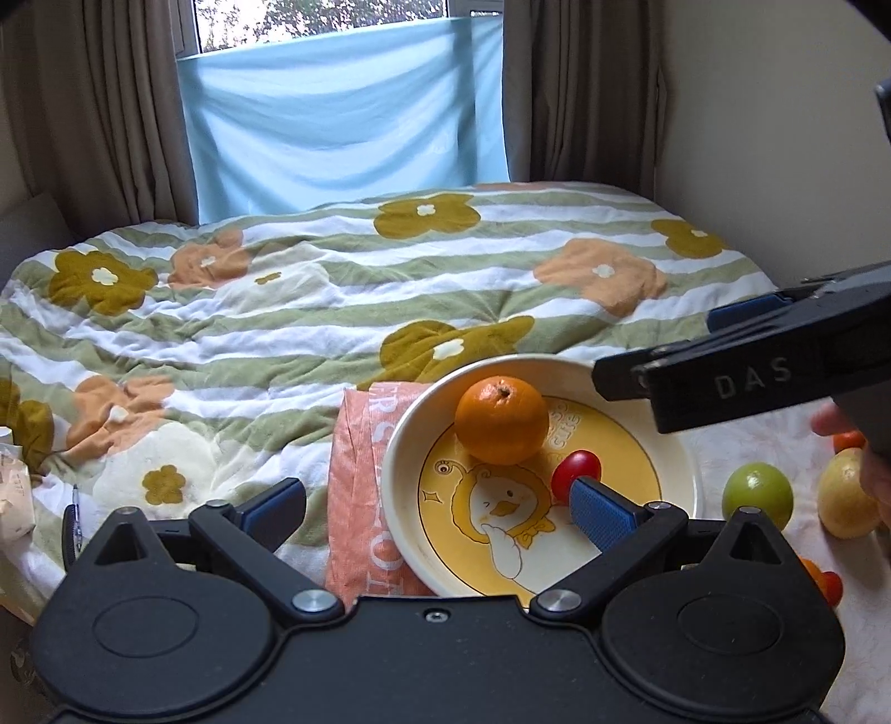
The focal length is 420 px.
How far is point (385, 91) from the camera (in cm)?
113.7
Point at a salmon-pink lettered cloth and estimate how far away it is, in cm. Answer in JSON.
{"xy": [366, 561], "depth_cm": 22.5}
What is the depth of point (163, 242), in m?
1.01
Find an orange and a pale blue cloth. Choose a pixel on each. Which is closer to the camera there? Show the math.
Orange: pixel (502, 421), depth ≈ 24.7 cm
Pale blue cloth: pixel (301, 124), depth ≈ 114.9 cm
Comparison: 24.7 < 114.9
Answer: orange
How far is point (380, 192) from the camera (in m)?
1.37
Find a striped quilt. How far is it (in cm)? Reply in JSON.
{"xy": [177, 365], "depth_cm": 69.5}
